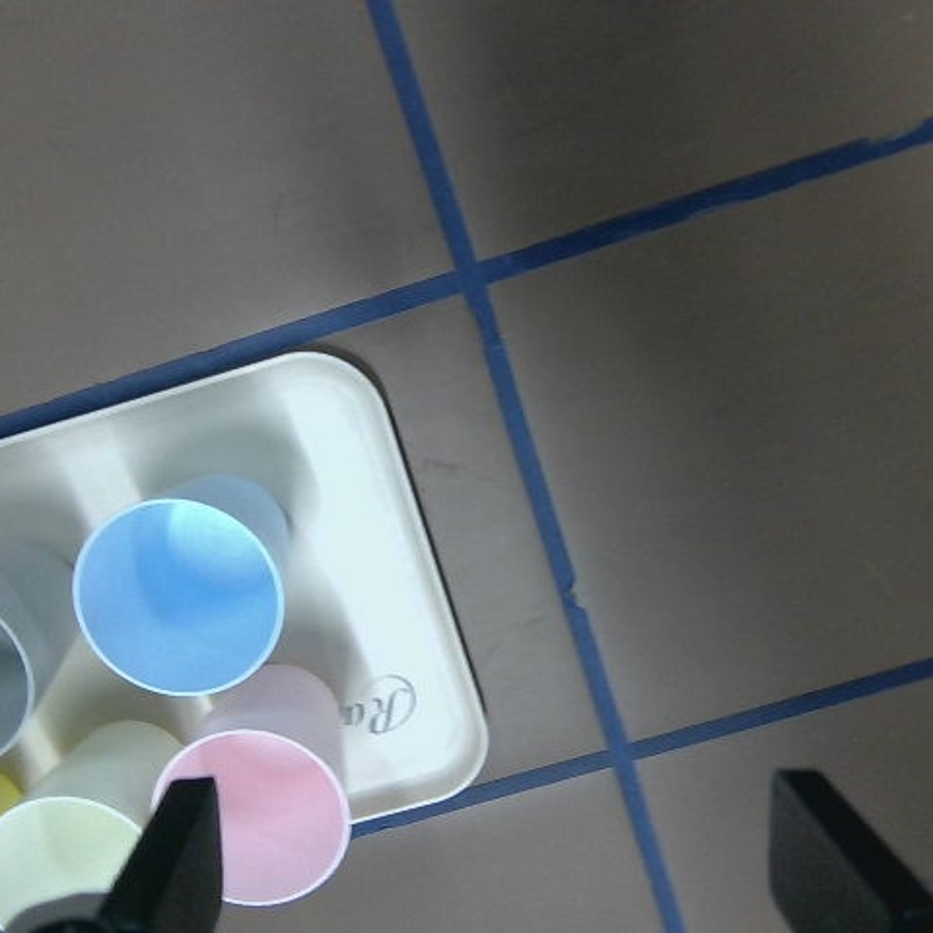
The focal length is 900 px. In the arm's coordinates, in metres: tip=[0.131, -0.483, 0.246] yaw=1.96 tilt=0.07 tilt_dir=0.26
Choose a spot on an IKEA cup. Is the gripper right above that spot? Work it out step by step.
IKEA cup: at (278, 733)
Going straight down, the gripper lands at: (455, 494)
Gap right in the picture: about -0.070 m
Gap up in the picture: about -0.074 m
Picture right, in the arm's axes = (cos(yaw), sin(yaw)) = (cos(1.96), sin(1.96)) = (-0.379, 0.925)
Picture up, in the arm's axes = (-sin(yaw), cos(yaw)) = (-0.925, -0.379)
Move = gap right * picture right + gap up * picture up = -0.070 * (-0.379, 0.925) + (-0.074) * (-0.925, -0.379) = (0.095, -0.037) m
Goal = tip + move = (0.131, -0.483) + (0.095, -0.037) = (0.226, -0.520) m
Distance to move = sqrt(0.095^2 + (-0.037)^2) = 0.102 m
Lined up (within 0.02 m)? 0.102 >= 0.02, so no
